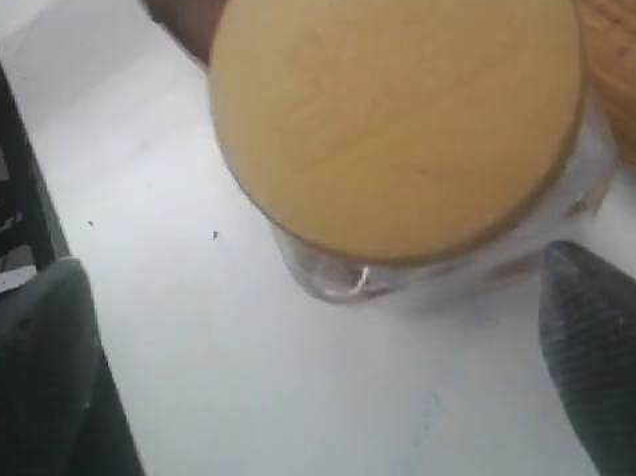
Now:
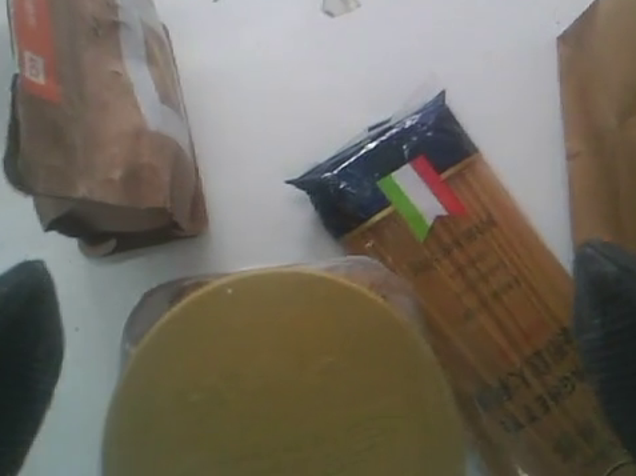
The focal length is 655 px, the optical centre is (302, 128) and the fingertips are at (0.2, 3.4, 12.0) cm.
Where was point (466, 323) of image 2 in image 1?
[622, 60]
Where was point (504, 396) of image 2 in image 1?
out of view
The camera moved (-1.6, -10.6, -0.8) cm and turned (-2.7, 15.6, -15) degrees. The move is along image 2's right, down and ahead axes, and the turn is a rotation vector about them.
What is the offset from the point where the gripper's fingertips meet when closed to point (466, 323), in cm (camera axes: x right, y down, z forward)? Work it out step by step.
Match in image 1: (622, 60)
Lens distortion: small
Corrected for the turn = (622, 60) rotated by (2.7, -15.6, 15) degrees = (435, 92)
Shift in y = 92 - 323 = -231 px
Pixels from centre = 92 - 128 = -36 px
Depth = (focal length × move down - pixels from centre × move ahead) / shift = (655 × (-10.6) - (-36) × (-0.8)) / (-231) = (-6943 - 28.8) / (-231) = -6971.8 / (-231) = 30.2 cm
Right of the camera = (x - centre x) × depth / focal length = (466 - 302) × 30.2 / 655 = 7.6 cm
Down from the camera = (y - centre y) × depth / focal length = (323 - 128) × 30.2 / 655 = 9.0 cm
From the fingertips = (right, down, depth) - fingertips = (7.6, 9.0, 30.2) - (0.2, 3.4, 12.0) = (7.4, 5.6, 18.2) cm
Would the fingertips close on that exact spot? no
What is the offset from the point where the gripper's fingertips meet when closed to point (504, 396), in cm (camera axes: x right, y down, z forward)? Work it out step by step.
Match in image 1: out of view, so can't triangulate
Estimated depth ≈ 29.6 cm
Right of the camera ≈ 9.0 cm
Down from the camera ≈ 12.0 cm
From the fingertips = (right, down, depth) - fingertips = (9.0, 12.0, 29.6) - (0.2, 3.4, 12.0) = (8.8, 8.6, 17.6) cm
Would the fingertips close on that exact spot? no
